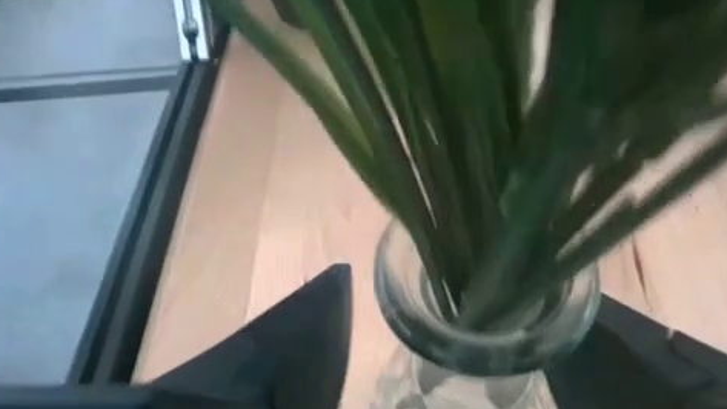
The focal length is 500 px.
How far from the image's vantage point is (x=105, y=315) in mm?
242

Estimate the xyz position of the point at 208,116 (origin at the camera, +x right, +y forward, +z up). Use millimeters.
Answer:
(-100, 328, 57)

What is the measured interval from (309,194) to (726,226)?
21.2 centimetres

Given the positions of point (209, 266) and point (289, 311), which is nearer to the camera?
point (289, 311)

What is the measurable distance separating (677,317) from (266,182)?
0.711 ft

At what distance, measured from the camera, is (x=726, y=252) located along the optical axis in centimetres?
21.9

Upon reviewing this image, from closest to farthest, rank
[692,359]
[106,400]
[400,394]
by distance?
[106,400], [692,359], [400,394]

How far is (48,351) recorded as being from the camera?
114.4cm

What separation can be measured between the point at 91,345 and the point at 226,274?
2.60 inches

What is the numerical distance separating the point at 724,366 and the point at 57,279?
1.450 meters

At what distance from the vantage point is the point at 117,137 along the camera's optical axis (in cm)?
155.6

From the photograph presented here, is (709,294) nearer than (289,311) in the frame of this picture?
No

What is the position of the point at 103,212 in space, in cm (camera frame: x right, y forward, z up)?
(-69.7, 137.3, -2.3)

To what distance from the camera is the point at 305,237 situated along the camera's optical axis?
258mm

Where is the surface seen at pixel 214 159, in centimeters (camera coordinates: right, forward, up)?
(-8.9, 30.3, 2.7)

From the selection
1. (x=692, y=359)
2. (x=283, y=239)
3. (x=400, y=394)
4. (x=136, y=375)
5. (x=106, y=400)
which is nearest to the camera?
(x=106, y=400)

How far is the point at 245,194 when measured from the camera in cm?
28.2

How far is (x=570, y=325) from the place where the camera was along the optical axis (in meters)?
0.074

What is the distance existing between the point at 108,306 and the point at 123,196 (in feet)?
4.179

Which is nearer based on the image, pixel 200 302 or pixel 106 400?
pixel 106 400

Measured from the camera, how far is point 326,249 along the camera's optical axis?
25.2 centimetres

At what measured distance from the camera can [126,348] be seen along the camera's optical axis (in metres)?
0.234

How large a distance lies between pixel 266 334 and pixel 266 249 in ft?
0.617
